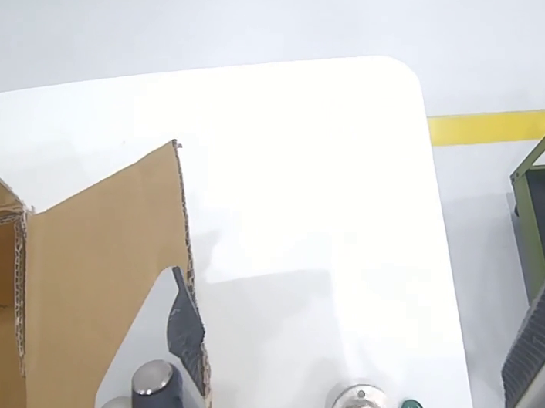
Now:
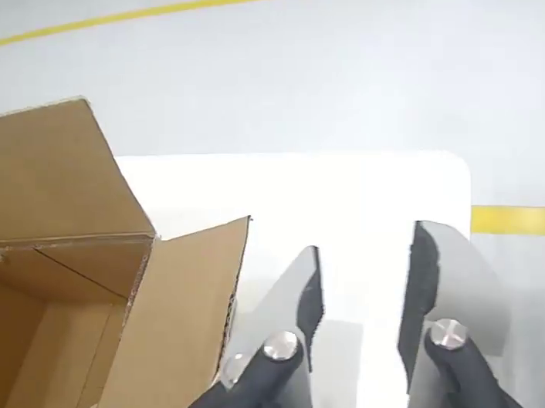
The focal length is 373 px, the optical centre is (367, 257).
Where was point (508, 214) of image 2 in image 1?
hidden
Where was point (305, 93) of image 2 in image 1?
out of view
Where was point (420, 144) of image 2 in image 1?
[313, 54]
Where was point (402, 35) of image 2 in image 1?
out of view
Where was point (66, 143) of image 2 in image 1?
out of view
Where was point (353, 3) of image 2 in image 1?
out of view
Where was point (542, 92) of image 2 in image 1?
out of view
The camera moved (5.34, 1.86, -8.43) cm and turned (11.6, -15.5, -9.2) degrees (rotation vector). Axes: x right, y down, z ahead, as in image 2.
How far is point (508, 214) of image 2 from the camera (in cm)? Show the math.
Match in image 1: hidden, so can't triangulate
Depth ≈ 115.6 cm
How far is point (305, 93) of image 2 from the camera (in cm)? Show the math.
Match in image 1: out of view, so can't triangulate
Depth ≈ 156.9 cm
